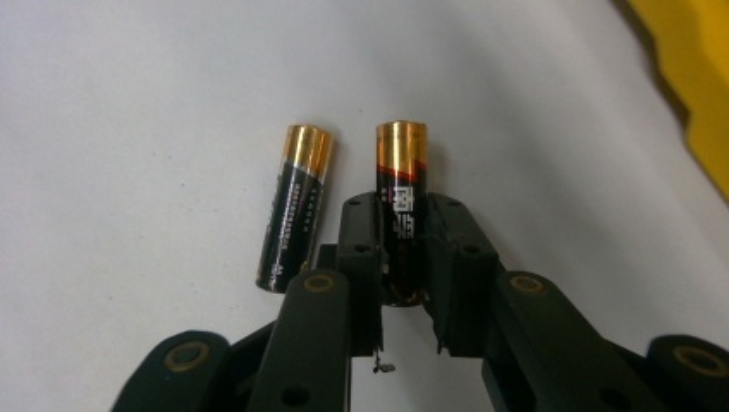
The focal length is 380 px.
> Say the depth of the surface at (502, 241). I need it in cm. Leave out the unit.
12.0
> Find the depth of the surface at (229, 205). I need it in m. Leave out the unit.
0.119
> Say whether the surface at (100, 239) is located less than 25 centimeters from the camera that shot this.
Yes.
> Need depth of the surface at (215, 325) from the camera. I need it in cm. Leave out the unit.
11.8
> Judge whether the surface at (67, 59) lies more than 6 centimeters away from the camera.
Yes.
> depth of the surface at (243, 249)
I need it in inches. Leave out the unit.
4.7
